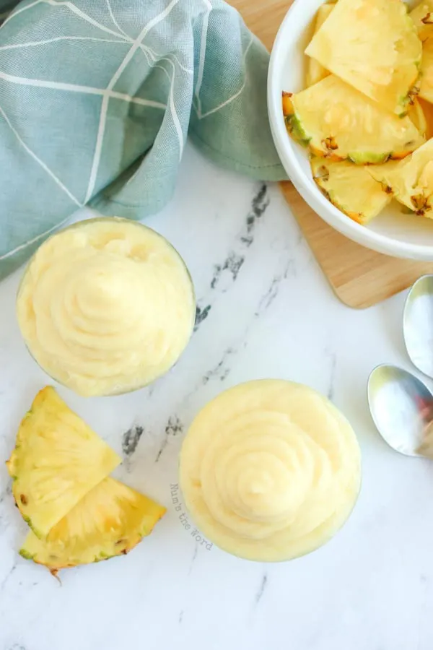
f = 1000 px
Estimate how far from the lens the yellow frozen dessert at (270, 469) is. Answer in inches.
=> Around 17.7 inches.
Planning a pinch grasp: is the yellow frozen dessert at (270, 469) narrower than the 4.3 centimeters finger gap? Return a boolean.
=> False
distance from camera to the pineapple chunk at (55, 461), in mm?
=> It's roughly 497 millimeters from the lens.
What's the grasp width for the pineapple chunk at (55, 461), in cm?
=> 5.1 centimeters, roughly.
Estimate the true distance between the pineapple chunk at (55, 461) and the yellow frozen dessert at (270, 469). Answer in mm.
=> ~115 millimeters
